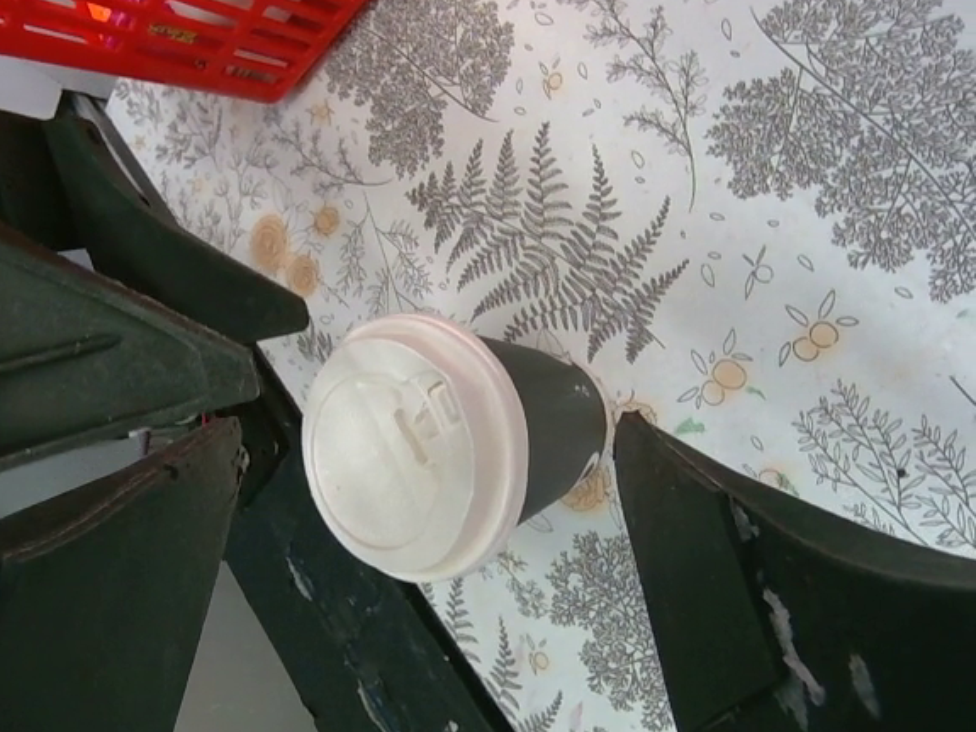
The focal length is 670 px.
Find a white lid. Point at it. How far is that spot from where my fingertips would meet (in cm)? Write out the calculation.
Where the fingertips would meet: at (427, 434), depth ≈ 14.9 cm
White lid: at (416, 427), depth ≈ 21.5 cm
Ahead = object depth − fingertip depth = 21.5 − 14.9 = 6.6 cm
Right of the fingertips ≈ -0.4 cm
Down from the fingertips ≈ 0.6 cm
Distance = √(ahead² + right² + down²) = √(6.6² + (-0.4)² + 0.6²) = 6.6 cm
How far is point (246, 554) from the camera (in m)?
0.456
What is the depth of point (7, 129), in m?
0.225
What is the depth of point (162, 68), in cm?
35.0
